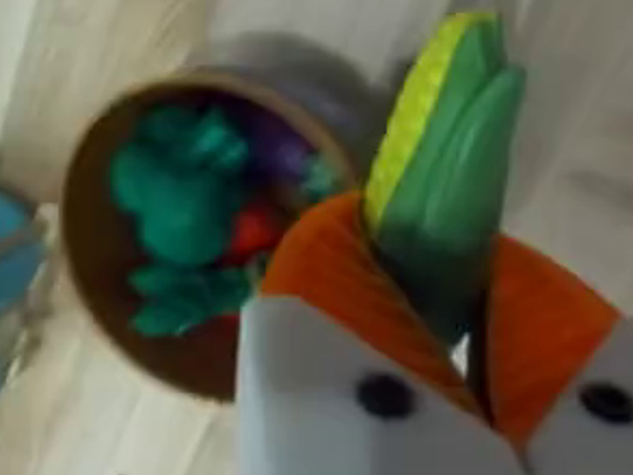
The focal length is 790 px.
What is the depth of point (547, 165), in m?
0.34
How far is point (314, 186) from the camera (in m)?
0.32
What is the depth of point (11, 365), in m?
0.46
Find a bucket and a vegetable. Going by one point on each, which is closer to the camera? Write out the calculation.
Bucket: pixel (85, 227), depth: about 33.8 cm
Vegetable: pixel (448, 163), depth: about 17.6 cm
Depths: 17.6 < 33.8
Closer: vegetable
